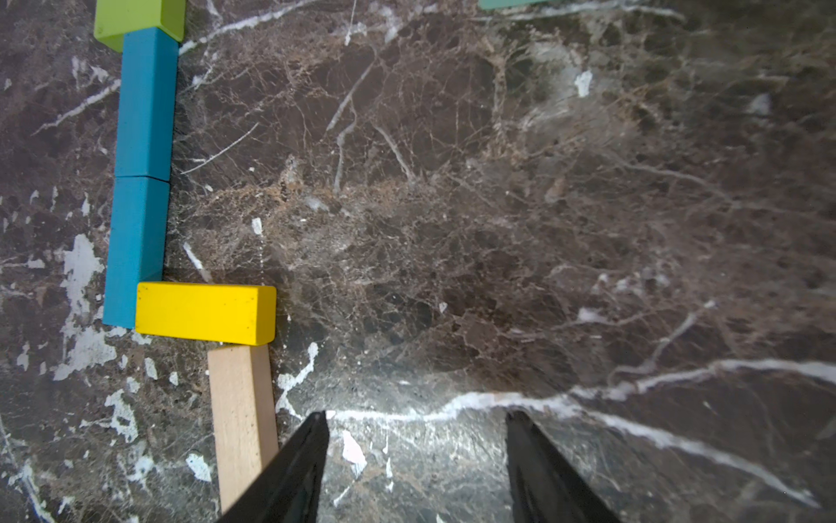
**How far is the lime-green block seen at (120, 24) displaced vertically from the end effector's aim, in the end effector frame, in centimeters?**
I'd say 13.3 centimeters up.

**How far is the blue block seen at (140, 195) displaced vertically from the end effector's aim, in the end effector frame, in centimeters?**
I'd say 4.1 centimeters up.

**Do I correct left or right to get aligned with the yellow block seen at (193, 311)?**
left

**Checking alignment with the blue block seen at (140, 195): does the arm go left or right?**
It's left for the blue block seen at (140, 195).

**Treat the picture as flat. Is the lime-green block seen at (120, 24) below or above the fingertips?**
The lime-green block seen at (120, 24) appears above the fingertips in the picture.

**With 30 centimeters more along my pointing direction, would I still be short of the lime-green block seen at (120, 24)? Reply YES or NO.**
NO.

